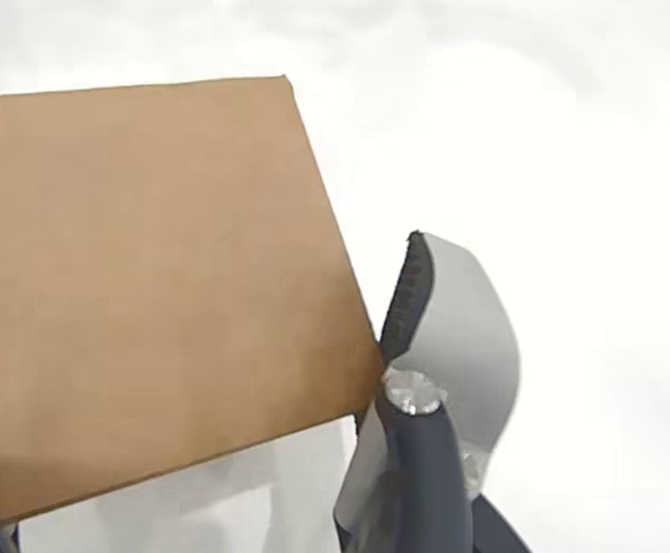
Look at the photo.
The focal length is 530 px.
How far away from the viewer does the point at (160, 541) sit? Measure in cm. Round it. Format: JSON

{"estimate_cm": 16}

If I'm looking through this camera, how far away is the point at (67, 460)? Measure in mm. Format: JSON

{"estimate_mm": 88}

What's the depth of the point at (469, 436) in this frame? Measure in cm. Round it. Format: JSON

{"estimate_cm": 10}

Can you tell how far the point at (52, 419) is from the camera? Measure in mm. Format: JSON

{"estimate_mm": 89}

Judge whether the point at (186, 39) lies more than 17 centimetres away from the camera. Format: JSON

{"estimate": true}

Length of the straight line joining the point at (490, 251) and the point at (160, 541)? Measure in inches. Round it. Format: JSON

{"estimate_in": 6}

